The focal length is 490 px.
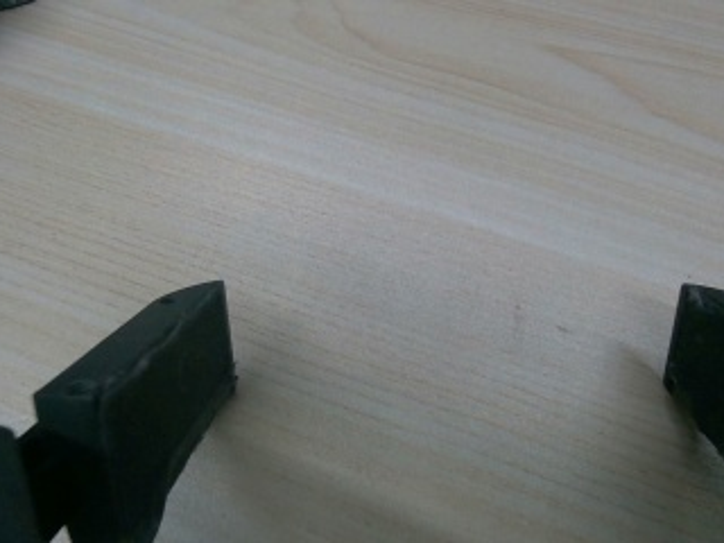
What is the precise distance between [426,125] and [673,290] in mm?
73

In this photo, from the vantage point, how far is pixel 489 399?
3.79 inches

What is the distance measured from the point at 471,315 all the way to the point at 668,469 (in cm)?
4.7

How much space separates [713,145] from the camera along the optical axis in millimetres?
122

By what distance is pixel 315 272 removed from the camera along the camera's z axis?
0.370ft

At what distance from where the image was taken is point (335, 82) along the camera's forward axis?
141 mm

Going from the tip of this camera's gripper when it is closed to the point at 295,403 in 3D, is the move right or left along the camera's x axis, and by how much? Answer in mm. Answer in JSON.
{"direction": "left", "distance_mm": 32}

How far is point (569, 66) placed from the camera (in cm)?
13.9

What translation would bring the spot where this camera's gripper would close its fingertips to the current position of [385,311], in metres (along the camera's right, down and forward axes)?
(-0.014, 0.000, -0.004)

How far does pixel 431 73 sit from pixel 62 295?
0.110 meters

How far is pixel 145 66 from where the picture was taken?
0.490 ft

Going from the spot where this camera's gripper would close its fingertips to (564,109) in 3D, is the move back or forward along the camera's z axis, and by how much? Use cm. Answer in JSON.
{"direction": "forward", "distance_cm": 2.0}

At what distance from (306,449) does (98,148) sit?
3.82 inches

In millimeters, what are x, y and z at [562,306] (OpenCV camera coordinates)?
(44, 8, 104)

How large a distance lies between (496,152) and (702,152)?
0.055m

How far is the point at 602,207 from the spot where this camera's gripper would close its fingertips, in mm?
47

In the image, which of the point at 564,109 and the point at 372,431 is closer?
the point at 372,431

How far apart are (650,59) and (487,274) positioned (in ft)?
0.299

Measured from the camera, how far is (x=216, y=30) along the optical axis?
6.13 inches

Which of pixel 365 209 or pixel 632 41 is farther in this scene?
pixel 632 41

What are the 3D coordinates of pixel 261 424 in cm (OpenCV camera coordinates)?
(-1.9, 3.0, 9.8)

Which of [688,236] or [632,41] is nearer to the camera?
[688,236]

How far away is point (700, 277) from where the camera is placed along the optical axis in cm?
10.5

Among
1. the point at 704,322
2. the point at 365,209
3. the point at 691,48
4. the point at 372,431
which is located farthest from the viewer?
the point at 691,48

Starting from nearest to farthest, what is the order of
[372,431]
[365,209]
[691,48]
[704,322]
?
[704,322] → [372,431] → [365,209] → [691,48]

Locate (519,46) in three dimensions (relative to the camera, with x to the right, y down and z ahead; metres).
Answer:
(0.048, -0.068, 0.144)

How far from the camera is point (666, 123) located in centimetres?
12.7
